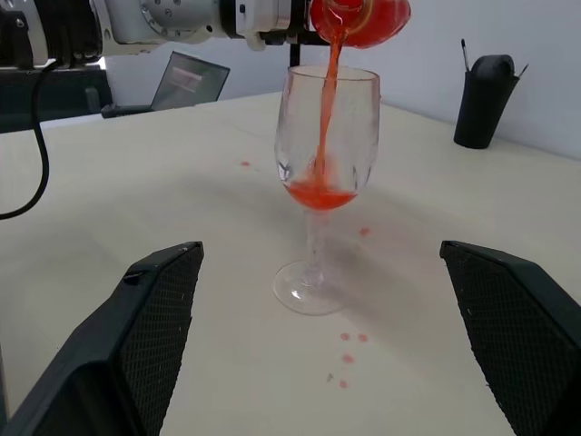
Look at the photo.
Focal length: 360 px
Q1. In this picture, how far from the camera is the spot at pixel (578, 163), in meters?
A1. 0.593

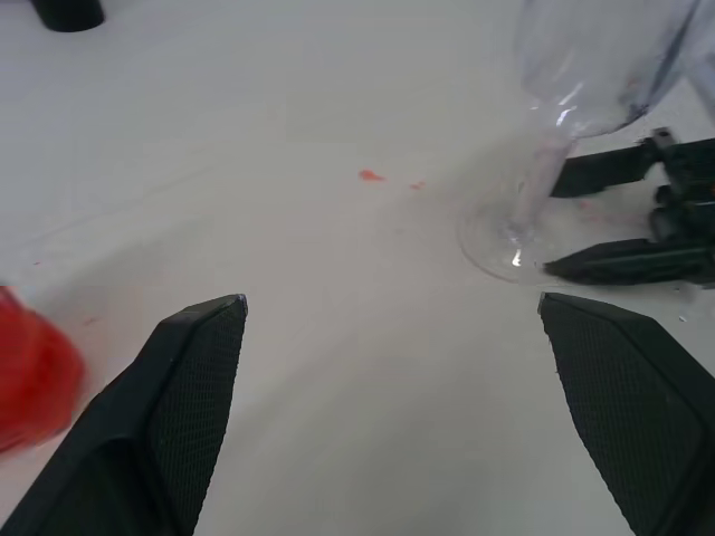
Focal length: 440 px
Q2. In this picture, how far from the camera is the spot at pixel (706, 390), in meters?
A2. 0.061

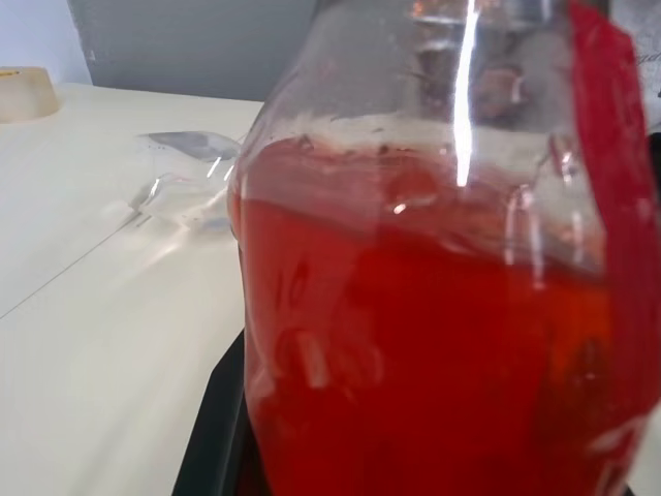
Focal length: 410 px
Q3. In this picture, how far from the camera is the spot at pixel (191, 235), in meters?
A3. 0.300

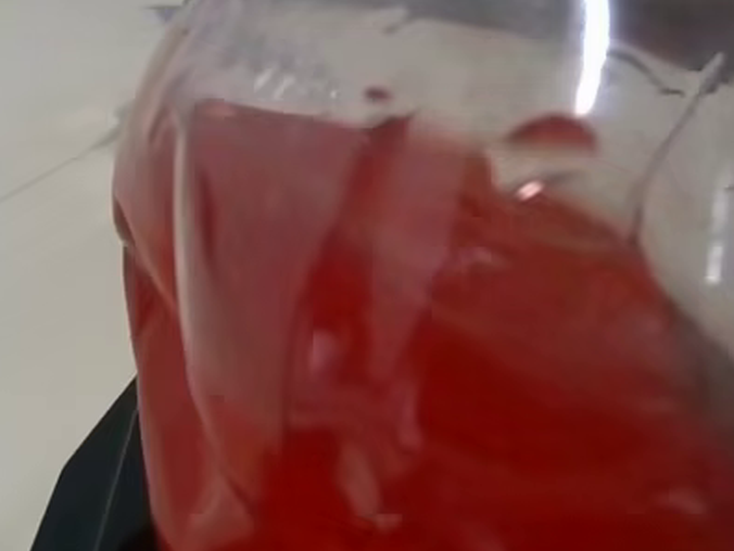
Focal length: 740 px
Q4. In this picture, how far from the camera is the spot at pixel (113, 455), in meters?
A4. 0.067

